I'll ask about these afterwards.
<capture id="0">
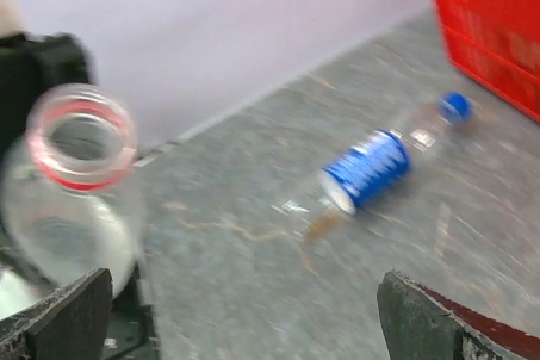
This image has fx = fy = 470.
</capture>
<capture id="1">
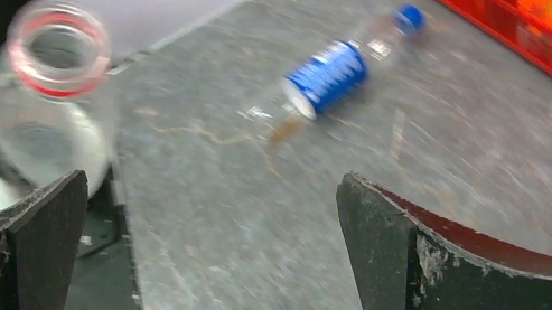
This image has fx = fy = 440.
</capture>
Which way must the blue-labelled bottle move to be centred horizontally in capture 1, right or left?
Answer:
Left
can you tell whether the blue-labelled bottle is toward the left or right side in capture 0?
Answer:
Right
